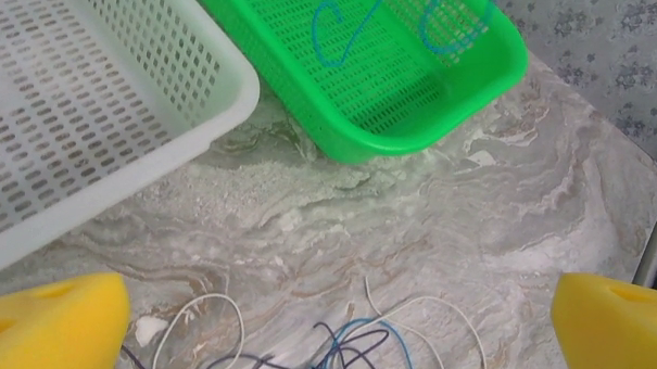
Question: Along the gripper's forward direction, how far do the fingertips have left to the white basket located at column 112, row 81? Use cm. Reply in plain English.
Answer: Moving straight along its axis, the tool tip reaches the level of the white basket located at column 112, row 81 after 29.0 cm.

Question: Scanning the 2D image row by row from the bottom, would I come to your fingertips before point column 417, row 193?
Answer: Yes.

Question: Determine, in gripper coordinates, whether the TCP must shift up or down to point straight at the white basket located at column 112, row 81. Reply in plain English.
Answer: In gripper coordinates, the vertical direction toward the white basket located at column 112, row 81 is down.

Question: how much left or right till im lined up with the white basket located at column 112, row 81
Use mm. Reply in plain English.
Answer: Compared with the fingertips, the white basket located at column 112, row 81 sits off to the side by 201 mm to the left.

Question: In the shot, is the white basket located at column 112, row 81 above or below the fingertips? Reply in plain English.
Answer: The white basket located at column 112, row 81 appears above the fingertips in the shot.

